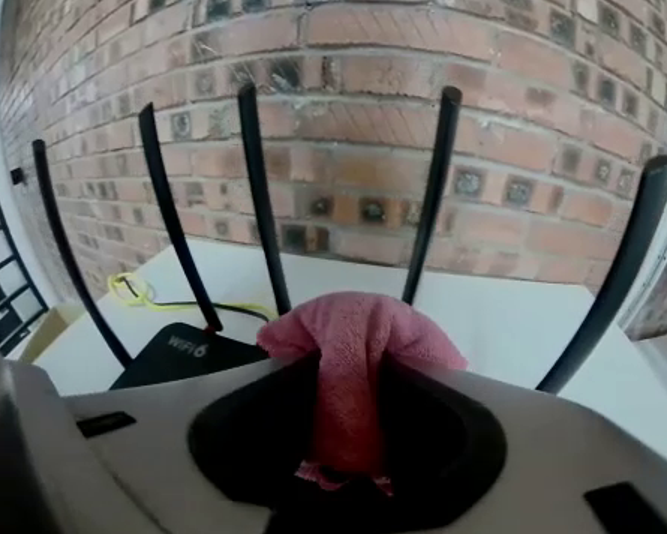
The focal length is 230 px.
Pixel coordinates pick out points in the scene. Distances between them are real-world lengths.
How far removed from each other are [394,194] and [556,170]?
0.831 feet

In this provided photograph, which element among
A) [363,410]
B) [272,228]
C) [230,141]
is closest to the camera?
[363,410]

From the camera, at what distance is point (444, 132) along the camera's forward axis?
0.09 meters

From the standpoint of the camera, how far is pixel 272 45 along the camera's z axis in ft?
0.72

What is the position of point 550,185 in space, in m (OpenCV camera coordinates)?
(0.322, -0.112, 0.238)

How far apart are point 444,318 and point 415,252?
0.634 feet

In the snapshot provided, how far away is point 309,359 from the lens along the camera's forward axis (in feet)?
0.33

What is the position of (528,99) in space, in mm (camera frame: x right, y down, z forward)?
(255, -213, 187)

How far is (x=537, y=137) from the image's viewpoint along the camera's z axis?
209 mm

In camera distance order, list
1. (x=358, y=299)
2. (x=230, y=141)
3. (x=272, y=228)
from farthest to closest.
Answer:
(x=230, y=141), (x=272, y=228), (x=358, y=299)

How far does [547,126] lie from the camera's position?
196mm

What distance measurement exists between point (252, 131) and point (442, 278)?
337mm

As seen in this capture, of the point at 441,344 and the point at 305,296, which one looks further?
the point at 305,296

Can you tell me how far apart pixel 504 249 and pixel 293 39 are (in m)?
0.45

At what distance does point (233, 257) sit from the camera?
38.5 cm

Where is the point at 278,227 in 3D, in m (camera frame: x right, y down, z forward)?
(-0.095, -0.067, 0.380)

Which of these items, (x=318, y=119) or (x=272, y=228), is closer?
(x=272, y=228)

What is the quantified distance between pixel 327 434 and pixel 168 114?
0.49 meters

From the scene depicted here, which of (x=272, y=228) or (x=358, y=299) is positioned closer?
(x=358, y=299)

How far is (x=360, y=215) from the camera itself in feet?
1.10

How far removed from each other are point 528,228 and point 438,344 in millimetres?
327

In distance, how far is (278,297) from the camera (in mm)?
169

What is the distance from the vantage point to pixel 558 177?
0.748 ft
